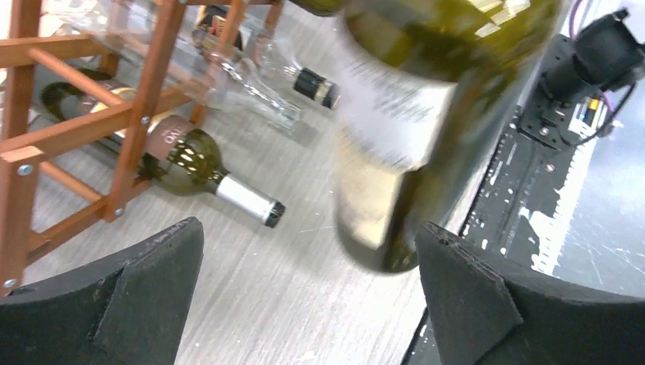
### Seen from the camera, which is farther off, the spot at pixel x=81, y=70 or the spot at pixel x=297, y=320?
spot at pixel x=297, y=320

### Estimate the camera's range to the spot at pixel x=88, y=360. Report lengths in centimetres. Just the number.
7.4

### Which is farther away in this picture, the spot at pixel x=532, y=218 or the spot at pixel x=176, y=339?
spot at pixel x=532, y=218

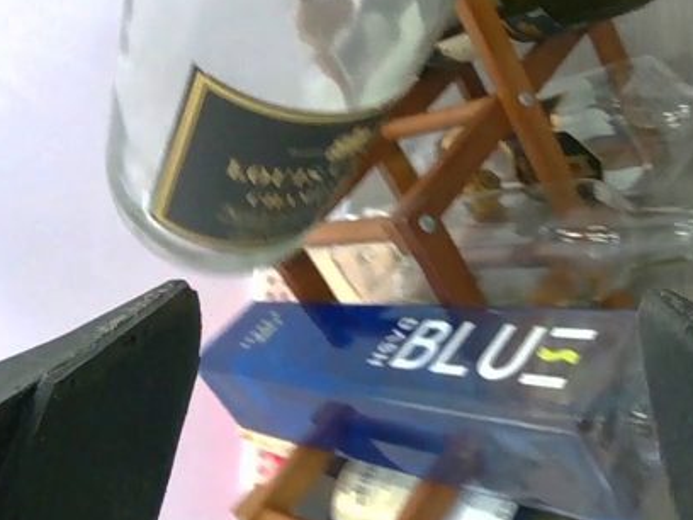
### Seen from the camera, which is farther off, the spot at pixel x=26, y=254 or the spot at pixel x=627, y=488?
spot at pixel x=26, y=254

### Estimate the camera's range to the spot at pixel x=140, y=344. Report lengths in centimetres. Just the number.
12.6

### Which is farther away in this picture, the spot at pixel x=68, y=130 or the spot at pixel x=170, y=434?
spot at pixel x=68, y=130

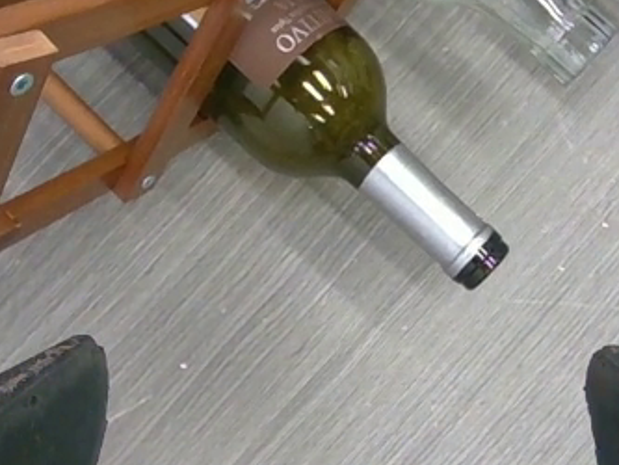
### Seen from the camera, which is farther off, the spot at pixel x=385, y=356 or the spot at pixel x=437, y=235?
spot at pixel x=385, y=356

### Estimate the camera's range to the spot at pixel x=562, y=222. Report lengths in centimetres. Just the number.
43.3

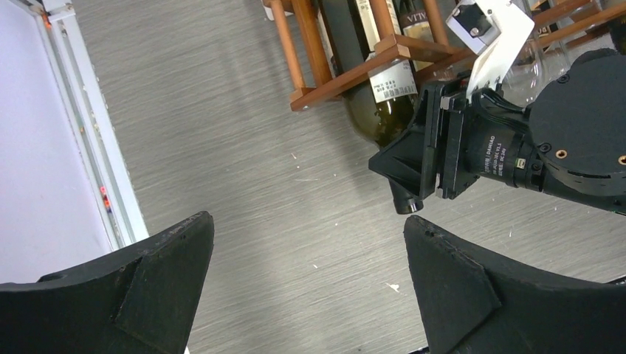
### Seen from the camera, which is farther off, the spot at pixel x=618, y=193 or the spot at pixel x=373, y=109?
spot at pixel x=373, y=109

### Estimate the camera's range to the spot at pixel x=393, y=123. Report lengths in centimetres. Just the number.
30.8

